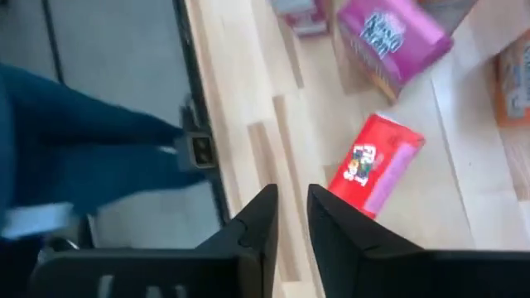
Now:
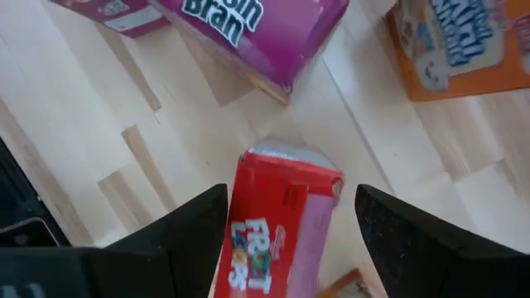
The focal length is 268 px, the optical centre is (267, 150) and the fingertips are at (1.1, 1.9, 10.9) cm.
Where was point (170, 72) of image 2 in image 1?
[317, 66]
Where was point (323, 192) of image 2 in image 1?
[411, 143]
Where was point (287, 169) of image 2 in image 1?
[394, 126]
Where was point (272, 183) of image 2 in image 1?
[384, 130]
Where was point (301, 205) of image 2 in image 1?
[397, 146]
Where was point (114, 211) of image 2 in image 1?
[251, 147]
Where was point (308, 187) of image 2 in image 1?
[403, 138]
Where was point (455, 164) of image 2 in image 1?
[525, 186]
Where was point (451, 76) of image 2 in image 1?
[527, 107]
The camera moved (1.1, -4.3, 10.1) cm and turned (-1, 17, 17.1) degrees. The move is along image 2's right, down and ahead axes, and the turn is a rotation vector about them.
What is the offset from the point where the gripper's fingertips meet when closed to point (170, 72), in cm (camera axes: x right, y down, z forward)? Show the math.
Match in image 1: (317, 66)
Lens distortion: small
Corrected for the turn = (317, 66) rotated by (1, -17, -17.1) degrees = (210, 61)
Parallax in x = 210 − 170 = 40 px
Pixels from centre = 210 − 267 = -57 px
Depth = (focal length × move right − pixels from centre × move ahead) ÷ parallax = (268 × 1.1 − (-57) × 10.1) ÷ 40 = (294.8 − (-575.7)) ÷ 40 = 870.5 ÷ 40 = 21.8 cm
Right of the camera = (x − centre x) × depth ÷ focal length = (170 − 267) × 21.8 ÷ 268 = -7.9 cm
Down from the camera = (y − centre y) × depth ÷ focal length = (72 − 150) × 21.8 ÷ 268 = -6.3 cm
Offset = (right, down, depth) − fingertips = (-7.9, -6.3, 21.8) − (1.1, 1.9, 10.9) = (-9.0, -8.2, 10.9) cm
Between the fingers? no
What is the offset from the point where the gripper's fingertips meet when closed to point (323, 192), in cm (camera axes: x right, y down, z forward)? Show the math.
Match in image 1: (411, 143)
Lens distortion: small
Corrected for the turn = (411, 143) rotated by (1, -17, -17.1) degrees = (314, 112)
Parallax in y = 112 − 192 = -80 px
Pixels from centre = 112 − 150 = -38 px
Depth = (focal length × move down − pixels from centre × move ahead) ÷ parallax = (268 × (-4.3) − (-38) × 10.1) ÷ (-80) = (-1152.4 − (-383.8)) ÷ (-80) = -768.6 ÷ (-80) = 9.6 cm
Right of the camera = (x − centre x) × depth ÷ focal length = (323 − 267) × 9.6 ÷ 268 = 2.0 cm
Down from the camera = (y − centre y) × depth ÷ focal length = (192 − 150) × 9.6 ÷ 268 = 1.5 cm
Offset = (right, down, depth) − fingertips = (2.0, 1.5, 9.6) − (1.1, 1.9, 10.9) = (0.9, -0.4, -1.3) cm
Between the fingers? yes
